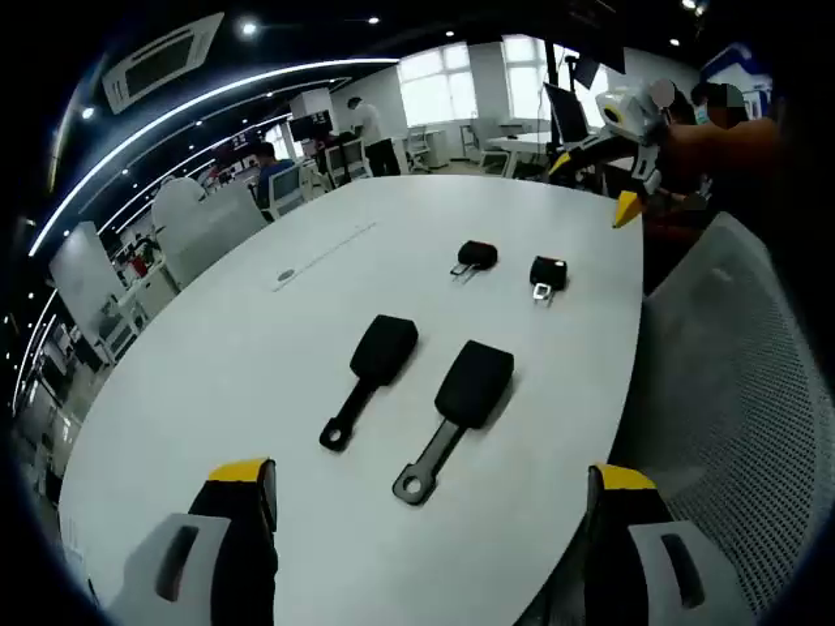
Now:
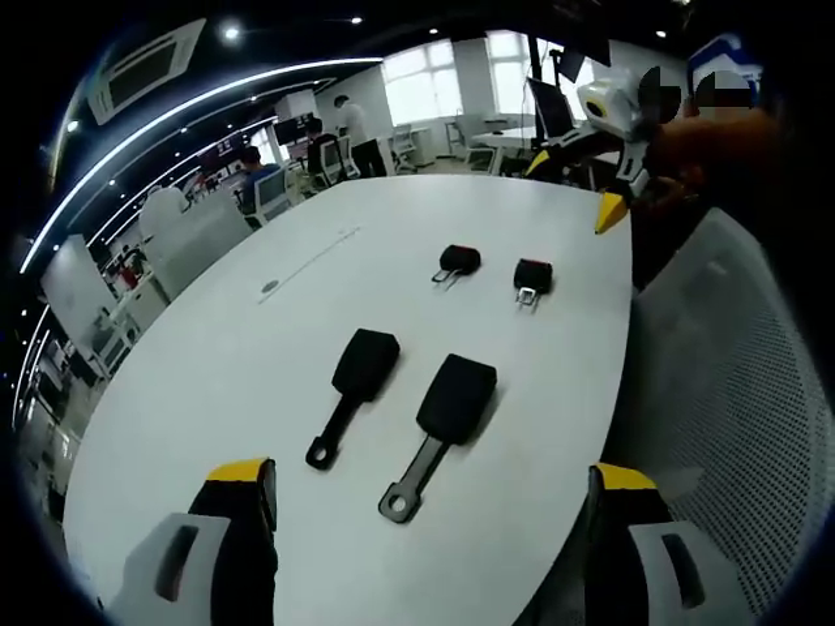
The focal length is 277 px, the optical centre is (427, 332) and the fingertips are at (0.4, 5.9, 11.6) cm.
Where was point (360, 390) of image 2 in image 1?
[377, 375]
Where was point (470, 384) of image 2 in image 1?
[488, 369]
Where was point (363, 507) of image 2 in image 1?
[376, 489]
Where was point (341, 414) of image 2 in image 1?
[357, 396]
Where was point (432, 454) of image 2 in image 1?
[448, 437]
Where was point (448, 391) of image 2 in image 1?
[466, 376]
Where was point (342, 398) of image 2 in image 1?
[359, 381]
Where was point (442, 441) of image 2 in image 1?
[459, 425]
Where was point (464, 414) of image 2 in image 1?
[481, 398]
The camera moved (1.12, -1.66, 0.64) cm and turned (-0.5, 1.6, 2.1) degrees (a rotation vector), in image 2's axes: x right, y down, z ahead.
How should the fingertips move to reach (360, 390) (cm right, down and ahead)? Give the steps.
Match in image 1: (377, 375)
Lens distortion: too large to triangulate
Depth by eye ≈ 25.9 cm
Right of the camera ≈ -6.5 cm
Down from the camera ≈ 5.7 cm
From the fingertips = (right, down, depth) − fingertips = (-6.5, 5.7, 25.9) − (0.4, 5.9, 11.6) = (-6.9, -0.2, 14.3) cm
Between the fingers? no
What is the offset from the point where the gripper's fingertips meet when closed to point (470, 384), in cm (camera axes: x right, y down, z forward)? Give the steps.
Match in image 1: (488, 369)
Lens distortion: small
Without the rotation = (488, 369) rotated by (0.5, -1.6, -2.1) degrees = (481, 364)
Parallax in y = 364 − 384 = -20 px
Pixels from centre = 364 − 332 = 32 px
Depth = (focal length × move down − pixels from centre × move ahead) ÷ parallax = (277 × (-1.66) − 32 × 0.64) ÷ (-20) = (-459.82 − 20.48) ÷ (-20) = -480.3 ÷ (-20) = 24.0 cm
Right of the camera = (x − centre x) × depth ÷ focal length = (470 − 427) × 24.0 ÷ 277 = 3.7 cm
Down from the camera = (y − centre y) × depth ÷ focal length = (384 − 332) × 24.0 ÷ 277 = 4.5 cm
From the fingertips = (right, down, depth) − fingertips = (3.7, 4.5, 24.0) − (0.4, 5.9, 11.6) = (3.3, -1.4, 12.4) cm
Between the fingers? no
